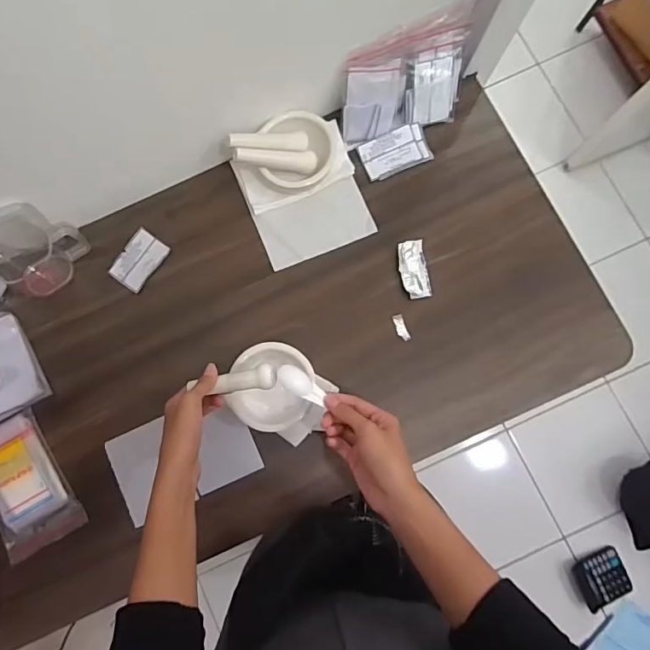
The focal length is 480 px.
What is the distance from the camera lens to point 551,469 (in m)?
1.361

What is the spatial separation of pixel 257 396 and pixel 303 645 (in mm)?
261

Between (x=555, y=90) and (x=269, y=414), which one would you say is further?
(x=555, y=90)

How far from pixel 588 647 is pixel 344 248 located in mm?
1326

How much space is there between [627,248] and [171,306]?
4.822 feet

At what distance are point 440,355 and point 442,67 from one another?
1.137 feet

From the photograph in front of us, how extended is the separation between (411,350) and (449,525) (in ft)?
0.774

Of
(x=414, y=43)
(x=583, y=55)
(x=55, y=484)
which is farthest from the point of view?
(x=583, y=55)

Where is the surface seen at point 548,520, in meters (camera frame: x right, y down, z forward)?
(0.594, 0.537, 1.347)

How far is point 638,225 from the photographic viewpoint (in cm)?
153.6

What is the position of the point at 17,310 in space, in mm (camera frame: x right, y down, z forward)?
(-392, -19, 561)

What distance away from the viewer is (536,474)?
1369 millimetres

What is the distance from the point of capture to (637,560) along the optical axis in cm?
133.4

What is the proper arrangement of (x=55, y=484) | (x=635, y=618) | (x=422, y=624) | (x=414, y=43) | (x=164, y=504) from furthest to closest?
(x=635, y=618)
(x=414, y=43)
(x=55, y=484)
(x=422, y=624)
(x=164, y=504)

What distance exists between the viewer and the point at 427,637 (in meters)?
0.424

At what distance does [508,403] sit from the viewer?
0.585 metres

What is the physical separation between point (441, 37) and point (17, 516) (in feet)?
2.472

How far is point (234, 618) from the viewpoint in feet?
1.719

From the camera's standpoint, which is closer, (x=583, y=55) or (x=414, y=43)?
(x=414, y=43)

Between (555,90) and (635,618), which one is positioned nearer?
(635,618)

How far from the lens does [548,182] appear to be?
1550 mm

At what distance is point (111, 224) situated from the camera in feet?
2.001

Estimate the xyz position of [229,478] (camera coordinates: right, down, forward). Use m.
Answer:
(-0.117, 0.186, 0.553)
